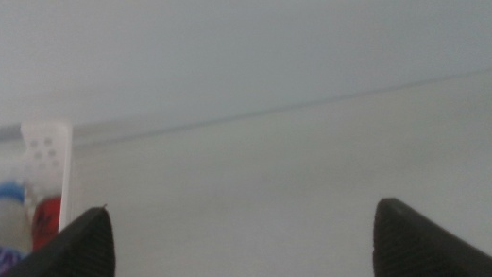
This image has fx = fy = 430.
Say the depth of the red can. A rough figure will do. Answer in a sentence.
Its depth is about 480 mm.
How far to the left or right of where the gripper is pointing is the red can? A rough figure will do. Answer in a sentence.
It's 212 mm to the left.
